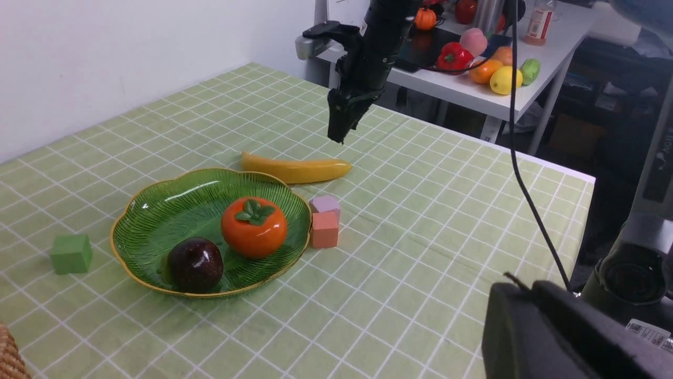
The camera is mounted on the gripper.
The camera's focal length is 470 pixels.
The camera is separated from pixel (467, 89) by 1.097 metres.
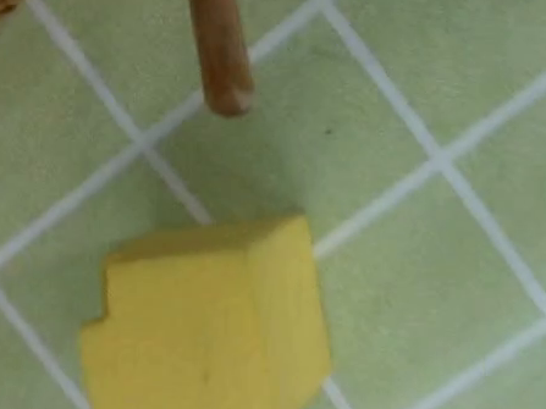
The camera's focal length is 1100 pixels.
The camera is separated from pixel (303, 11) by 0.211 metres.
